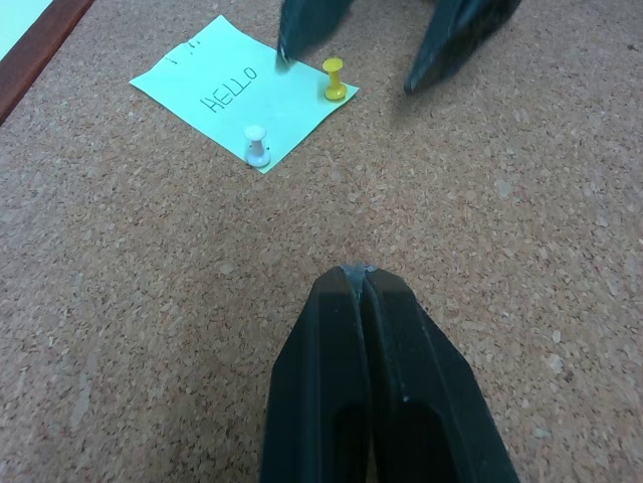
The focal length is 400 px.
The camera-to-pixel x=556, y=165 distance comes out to 5.0 in.
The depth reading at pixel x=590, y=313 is 4.0 in.
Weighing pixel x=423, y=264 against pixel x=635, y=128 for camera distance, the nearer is pixel x=423, y=264.
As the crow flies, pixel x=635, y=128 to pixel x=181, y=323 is 6.4 in.
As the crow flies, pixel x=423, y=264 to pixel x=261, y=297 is 1.8 in.
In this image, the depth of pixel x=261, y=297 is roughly 4.2 in.
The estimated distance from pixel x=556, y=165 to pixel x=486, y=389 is 3.1 in.
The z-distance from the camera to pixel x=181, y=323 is 4.1 in.
